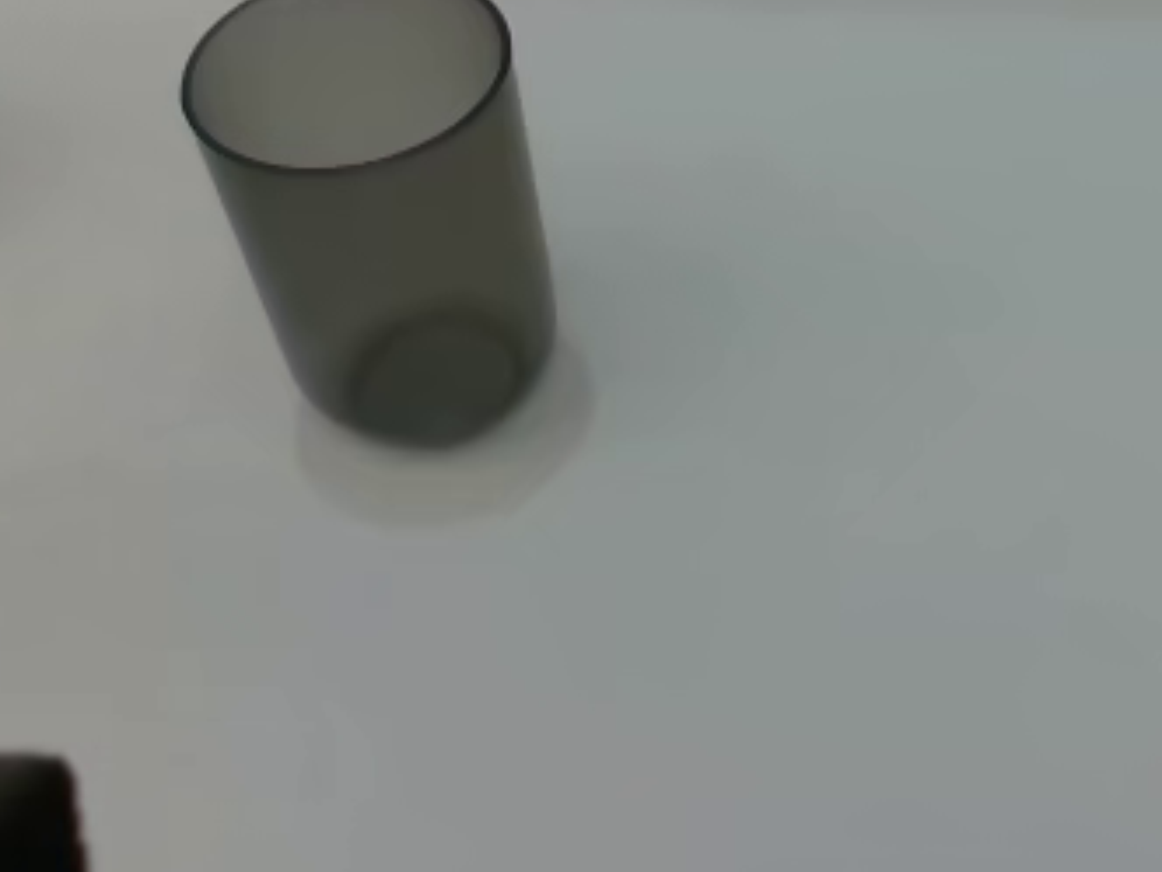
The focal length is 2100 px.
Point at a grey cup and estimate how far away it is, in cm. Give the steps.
Location: (376, 197)
Edge pixels: (237, 235), (533, 183)
Size in pixels = √((533 - 237)² + (235 - 183)²) = 301 px
True size ≈ 6.4 cm
Distance from the camera = focal length × true size / size in pixels = 2100 × 6.4 / 301 = 44.7 cm
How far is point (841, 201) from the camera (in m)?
0.542
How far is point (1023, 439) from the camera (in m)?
0.481
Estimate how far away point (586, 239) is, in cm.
53.7
